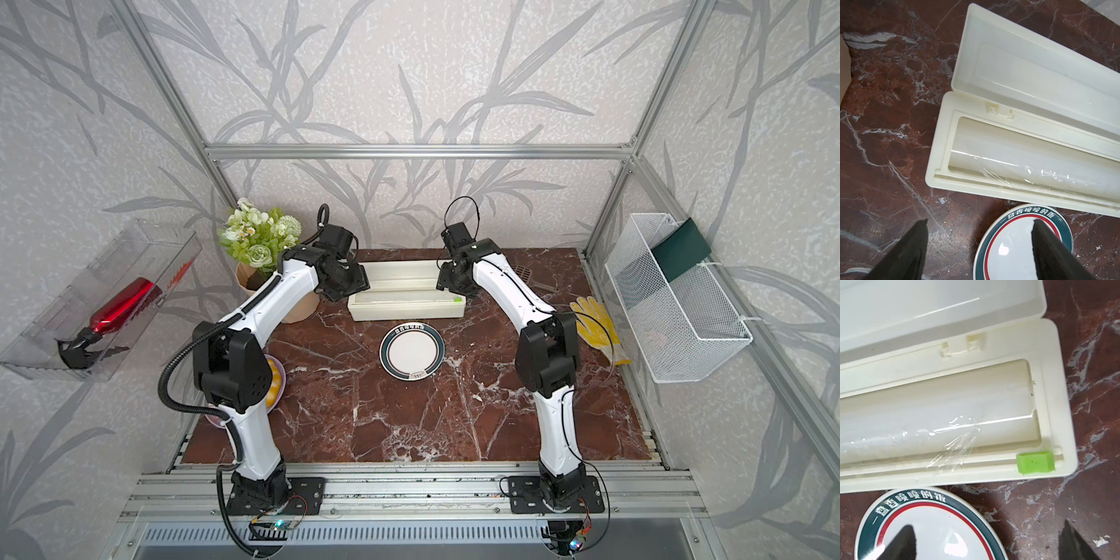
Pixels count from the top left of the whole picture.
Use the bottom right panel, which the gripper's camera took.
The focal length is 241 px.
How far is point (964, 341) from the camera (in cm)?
15.8
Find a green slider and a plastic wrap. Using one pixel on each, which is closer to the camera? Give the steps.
Green slider: at (1034, 461), depth ≈ 14.5 cm
Plastic wrap: at (959, 438), depth ≈ 16.8 cm
Depths: 14.5 < 16.8
Closer: green slider
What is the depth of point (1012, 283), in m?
0.144
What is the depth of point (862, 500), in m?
0.287
